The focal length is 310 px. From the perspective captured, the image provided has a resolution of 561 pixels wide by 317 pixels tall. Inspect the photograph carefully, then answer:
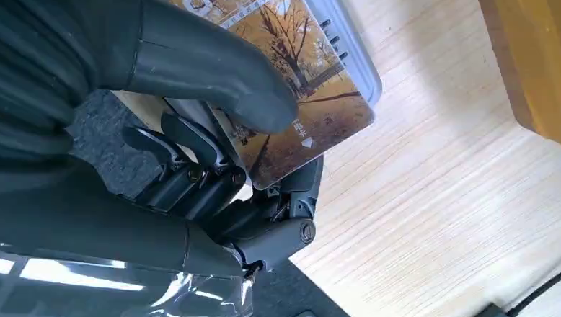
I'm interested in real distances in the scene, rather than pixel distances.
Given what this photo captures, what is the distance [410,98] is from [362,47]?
0.156 feet

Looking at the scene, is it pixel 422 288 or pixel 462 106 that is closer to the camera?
pixel 462 106

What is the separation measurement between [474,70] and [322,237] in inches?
5.87

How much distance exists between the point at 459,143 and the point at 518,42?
0.070m

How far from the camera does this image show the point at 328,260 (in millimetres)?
242

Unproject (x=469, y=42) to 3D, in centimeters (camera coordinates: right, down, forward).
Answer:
(11.2, -6.9, 18.1)

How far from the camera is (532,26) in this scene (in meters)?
0.152

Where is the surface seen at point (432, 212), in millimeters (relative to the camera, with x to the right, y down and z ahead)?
(118, 42, 237)

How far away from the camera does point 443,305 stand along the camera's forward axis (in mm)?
300

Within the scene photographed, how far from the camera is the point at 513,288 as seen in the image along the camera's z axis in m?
0.311

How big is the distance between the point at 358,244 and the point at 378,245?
0.74 inches

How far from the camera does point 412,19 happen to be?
16.9 cm

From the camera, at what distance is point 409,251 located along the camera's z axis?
0.255 m

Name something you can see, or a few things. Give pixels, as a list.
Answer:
- card [298,79]

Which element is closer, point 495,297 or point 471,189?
point 471,189

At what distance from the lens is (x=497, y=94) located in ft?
0.659

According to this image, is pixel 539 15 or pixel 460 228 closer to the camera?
pixel 539 15

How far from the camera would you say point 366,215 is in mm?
226
